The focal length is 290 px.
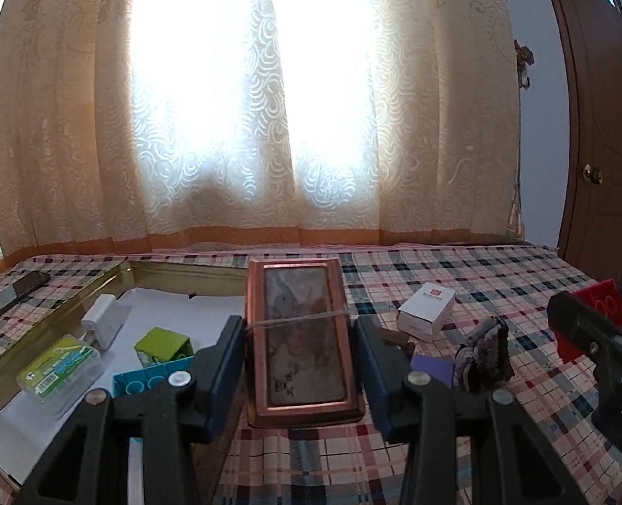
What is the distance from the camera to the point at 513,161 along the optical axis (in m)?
0.48

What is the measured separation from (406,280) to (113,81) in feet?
1.84

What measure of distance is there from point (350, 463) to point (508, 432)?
0.445ft

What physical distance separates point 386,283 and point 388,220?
0.17 meters

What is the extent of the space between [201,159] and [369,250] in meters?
0.33

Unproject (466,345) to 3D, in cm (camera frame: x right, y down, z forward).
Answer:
(12.3, 7.4, 19.9)

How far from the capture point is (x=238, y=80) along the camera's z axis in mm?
383

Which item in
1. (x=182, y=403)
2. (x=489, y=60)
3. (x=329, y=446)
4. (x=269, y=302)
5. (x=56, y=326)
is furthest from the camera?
(x=489, y=60)

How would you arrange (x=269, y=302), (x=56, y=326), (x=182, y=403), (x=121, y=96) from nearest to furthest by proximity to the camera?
(x=182, y=403)
(x=269, y=302)
(x=56, y=326)
(x=121, y=96)

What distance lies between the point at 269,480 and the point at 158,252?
17.25 inches

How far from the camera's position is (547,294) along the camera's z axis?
1.109ft

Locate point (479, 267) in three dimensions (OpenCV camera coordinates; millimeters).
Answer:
(284, 25, 435)

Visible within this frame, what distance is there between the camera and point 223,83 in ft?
1.26

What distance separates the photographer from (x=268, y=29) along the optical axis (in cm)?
34.5

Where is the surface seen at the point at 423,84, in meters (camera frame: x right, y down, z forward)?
(0.194, -0.285, 0.410)

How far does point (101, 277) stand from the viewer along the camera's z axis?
272mm

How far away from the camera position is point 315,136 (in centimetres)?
43.9

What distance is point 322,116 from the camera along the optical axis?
1.399ft

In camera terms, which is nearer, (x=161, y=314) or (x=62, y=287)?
(x=161, y=314)

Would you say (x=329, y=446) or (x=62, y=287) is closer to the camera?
(x=329, y=446)

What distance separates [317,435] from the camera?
17.2cm

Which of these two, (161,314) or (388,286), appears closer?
(161,314)

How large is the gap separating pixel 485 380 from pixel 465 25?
55.6 centimetres
